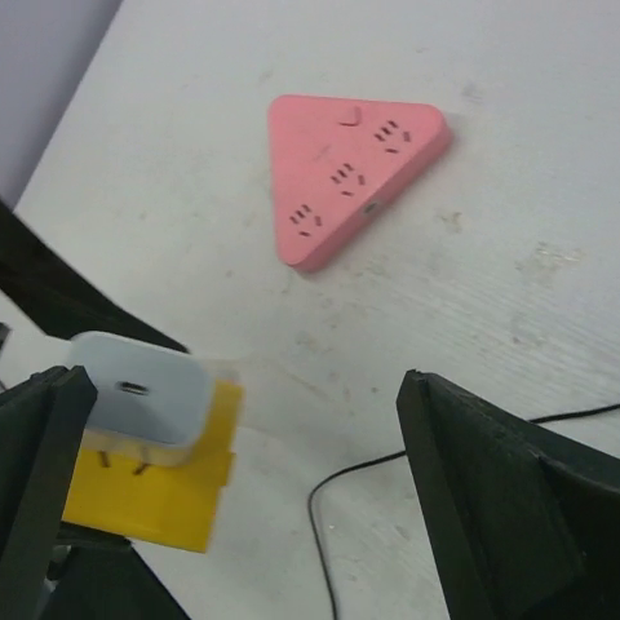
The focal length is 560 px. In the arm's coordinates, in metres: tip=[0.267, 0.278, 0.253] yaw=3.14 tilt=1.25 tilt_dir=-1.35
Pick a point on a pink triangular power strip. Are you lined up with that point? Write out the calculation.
Pink triangular power strip: at (354, 147)
Where the gripper would land if lowered straight down: (473, 440)
Gap right in the picture ~ -0.047 m
Gap up in the picture ~ 0.204 m
Picture right, in the arm's axes = (cos(yaw), sin(yaw)) = (cos(3.14), sin(3.14)) = (-1.000, 0.002)
Picture up, in the arm's axes = (-sin(yaw), cos(yaw)) = (-0.002, -1.000)
Move = gap right * picture right + gap up * picture up = -0.047 * (-1.000, 0.002) + 0.204 * (-0.002, -1.000) = (0.047, -0.204) m
New position = tip + move = (0.267, 0.278) + (0.047, -0.204) = (0.314, 0.074) m
Length of the move = sqrt(0.047**2 + (-0.204)**2) = 0.209 m
Lined up (within 0.02 m)? 0.209 >= 0.02, so no
